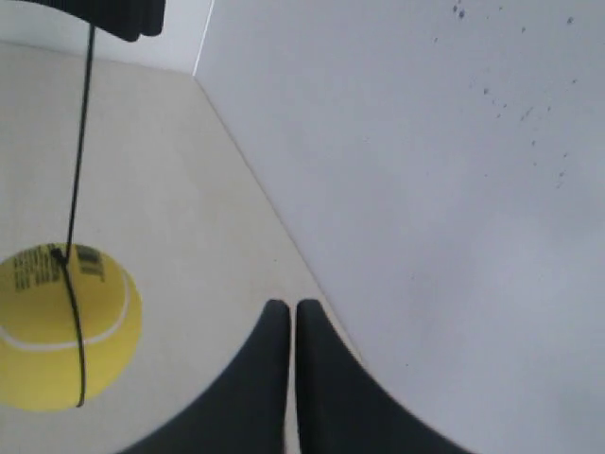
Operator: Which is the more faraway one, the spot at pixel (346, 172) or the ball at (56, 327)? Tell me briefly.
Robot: The spot at pixel (346, 172) is the farther one.
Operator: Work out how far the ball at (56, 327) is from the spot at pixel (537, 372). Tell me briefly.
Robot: The distance is about 304 millimetres.
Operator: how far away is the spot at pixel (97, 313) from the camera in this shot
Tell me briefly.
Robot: Roughly 184 millimetres from the viewpoint.
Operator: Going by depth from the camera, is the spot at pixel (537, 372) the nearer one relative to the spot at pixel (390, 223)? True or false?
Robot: True.
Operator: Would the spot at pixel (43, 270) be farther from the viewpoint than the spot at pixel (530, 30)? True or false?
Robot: False.
